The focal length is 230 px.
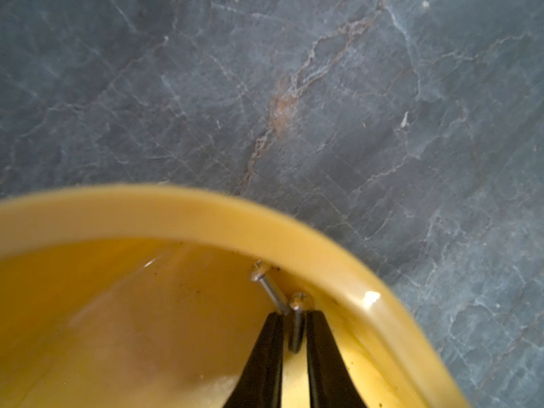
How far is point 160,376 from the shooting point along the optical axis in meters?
0.097

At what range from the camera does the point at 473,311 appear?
109 mm

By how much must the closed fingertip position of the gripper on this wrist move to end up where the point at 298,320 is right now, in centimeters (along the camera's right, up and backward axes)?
(0.3, 0.5, 0.3)

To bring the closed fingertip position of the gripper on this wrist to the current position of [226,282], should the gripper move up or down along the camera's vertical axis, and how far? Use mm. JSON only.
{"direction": "up", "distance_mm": 19}

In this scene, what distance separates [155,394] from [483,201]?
168 mm

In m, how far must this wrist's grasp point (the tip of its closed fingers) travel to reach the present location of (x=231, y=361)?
0.028

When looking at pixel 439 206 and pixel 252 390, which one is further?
pixel 439 206

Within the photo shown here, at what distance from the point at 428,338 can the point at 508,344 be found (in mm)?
48

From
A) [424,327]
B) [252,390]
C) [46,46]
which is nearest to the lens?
[252,390]

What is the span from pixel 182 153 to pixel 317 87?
0.199ft

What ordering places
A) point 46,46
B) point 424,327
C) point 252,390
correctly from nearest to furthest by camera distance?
point 252,390, point 46,46, point 424,327

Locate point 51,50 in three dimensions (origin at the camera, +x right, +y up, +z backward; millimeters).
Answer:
(-78, 51, -86)

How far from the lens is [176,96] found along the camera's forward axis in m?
0.090

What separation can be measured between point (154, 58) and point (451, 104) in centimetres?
12.8

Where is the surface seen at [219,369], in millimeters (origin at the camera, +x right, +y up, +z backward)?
(-21, -64, -98)

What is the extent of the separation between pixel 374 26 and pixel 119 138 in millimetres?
112

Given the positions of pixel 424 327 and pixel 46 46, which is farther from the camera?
pixel 424 327

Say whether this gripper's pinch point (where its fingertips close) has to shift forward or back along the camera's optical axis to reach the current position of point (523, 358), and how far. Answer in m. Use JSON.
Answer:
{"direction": "forward", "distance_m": 0.018}

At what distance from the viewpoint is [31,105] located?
8.7cm

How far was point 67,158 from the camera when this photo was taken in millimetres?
90

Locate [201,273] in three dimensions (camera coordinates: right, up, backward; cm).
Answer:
(-2.8, -2.6, -9.5)

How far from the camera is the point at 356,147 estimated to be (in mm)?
97

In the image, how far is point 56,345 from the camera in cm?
9.4

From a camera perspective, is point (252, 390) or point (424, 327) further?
point (424, 327)

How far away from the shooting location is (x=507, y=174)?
0.104 m

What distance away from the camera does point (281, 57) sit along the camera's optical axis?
0.301ft

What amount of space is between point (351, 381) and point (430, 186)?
3.33 inches
